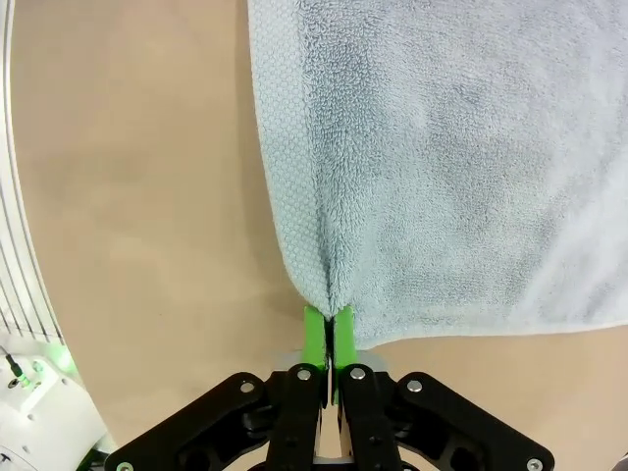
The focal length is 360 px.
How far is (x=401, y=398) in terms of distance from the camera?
93 mm

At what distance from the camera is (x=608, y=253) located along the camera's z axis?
15.5cm

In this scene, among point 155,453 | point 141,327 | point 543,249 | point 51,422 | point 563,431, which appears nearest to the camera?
point 155,453

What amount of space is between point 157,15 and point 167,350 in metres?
0.174

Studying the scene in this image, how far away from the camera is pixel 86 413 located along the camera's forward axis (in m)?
0.370

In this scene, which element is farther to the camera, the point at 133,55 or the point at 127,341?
the point at 127,341

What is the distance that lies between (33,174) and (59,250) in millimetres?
46

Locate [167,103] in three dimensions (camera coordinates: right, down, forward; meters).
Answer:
(-0.064, -0.060, 0.135)

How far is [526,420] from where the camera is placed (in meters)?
0.214

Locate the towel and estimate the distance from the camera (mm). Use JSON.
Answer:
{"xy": [442, 167], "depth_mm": 136}

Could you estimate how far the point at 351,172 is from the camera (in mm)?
132

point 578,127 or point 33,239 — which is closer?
point 578,127

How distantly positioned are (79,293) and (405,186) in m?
0.184

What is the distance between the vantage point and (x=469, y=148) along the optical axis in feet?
0.434

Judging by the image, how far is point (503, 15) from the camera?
11.5 cm

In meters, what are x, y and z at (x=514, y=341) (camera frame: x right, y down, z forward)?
(0.117, 0.058, 0.182)

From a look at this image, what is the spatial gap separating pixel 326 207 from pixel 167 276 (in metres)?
0.091

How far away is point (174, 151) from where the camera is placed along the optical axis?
14.3 centimetres
